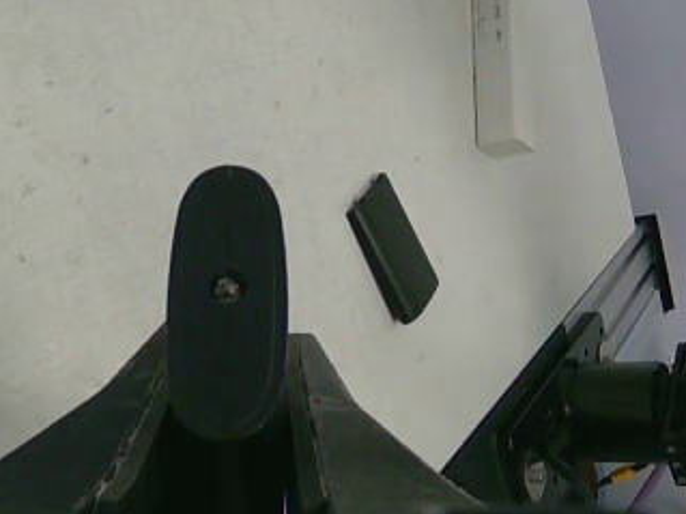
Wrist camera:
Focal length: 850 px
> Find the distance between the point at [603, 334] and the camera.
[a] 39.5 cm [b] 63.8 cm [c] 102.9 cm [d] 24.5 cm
[b]
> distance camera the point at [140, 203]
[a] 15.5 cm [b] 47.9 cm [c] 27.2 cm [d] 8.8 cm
[c]
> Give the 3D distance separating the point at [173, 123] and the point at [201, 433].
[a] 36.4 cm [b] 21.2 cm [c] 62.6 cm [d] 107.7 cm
[b]
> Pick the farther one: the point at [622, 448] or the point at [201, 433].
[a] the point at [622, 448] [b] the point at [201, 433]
[a]
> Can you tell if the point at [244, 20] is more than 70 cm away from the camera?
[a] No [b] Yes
[a]
